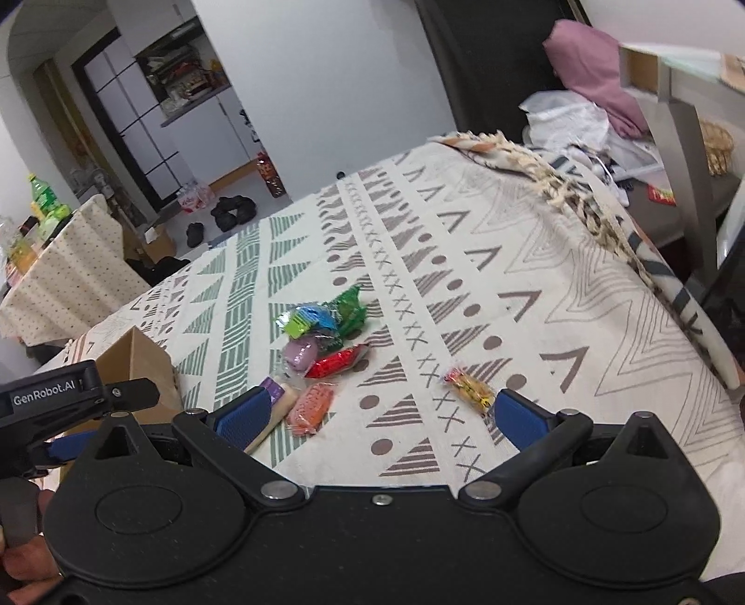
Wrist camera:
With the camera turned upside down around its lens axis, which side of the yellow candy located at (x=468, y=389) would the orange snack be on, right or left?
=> right
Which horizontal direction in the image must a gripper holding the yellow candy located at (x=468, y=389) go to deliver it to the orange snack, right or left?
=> left
